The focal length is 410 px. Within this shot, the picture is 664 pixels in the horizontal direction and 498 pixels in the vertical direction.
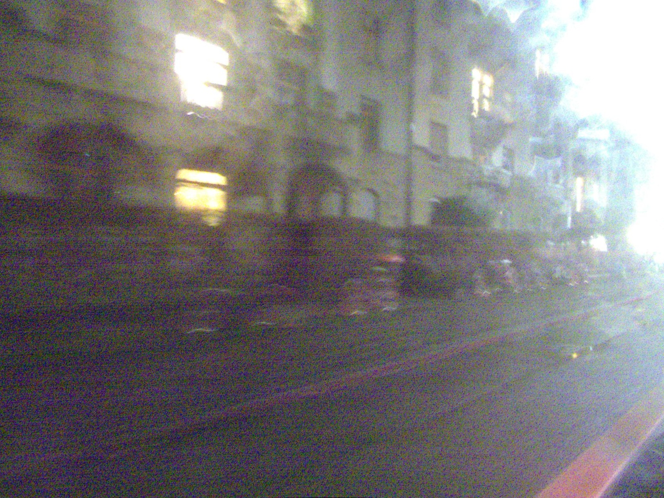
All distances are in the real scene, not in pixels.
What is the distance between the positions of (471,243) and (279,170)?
5756mm

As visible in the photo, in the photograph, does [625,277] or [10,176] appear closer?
[10,176]

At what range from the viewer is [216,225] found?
6579 mm

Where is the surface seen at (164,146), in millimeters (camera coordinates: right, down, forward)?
(-3988, -2344, 9742)

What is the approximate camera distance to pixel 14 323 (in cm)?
501

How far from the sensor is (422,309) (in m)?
9.02

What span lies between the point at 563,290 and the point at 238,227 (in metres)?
11.3

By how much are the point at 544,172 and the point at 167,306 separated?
28.1m

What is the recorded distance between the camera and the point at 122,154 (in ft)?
34.5

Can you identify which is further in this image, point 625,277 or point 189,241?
point 625,277

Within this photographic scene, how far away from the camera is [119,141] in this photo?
10489mm

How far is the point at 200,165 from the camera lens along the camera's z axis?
1215cm

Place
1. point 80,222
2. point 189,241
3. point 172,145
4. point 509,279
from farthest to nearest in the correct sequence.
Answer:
point 509,279 → point 172,145 → point 189,241 → point 80,222

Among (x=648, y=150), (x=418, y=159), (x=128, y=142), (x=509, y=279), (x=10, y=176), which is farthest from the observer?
(x=648, y=150)

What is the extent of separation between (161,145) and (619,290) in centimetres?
1512

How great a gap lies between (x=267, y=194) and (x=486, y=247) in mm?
6551

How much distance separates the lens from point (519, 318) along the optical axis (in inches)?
333

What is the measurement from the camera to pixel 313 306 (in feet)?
25.3

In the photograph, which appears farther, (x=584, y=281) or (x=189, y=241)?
(x=584, y=281)

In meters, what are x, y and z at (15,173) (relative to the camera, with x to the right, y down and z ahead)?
(-6.14, -1.41, 7.93)

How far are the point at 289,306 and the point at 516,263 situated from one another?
941 centimetres

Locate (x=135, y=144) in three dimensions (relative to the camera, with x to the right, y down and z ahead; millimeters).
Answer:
(-5150, -2627, 10699)

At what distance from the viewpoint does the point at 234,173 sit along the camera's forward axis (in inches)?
497
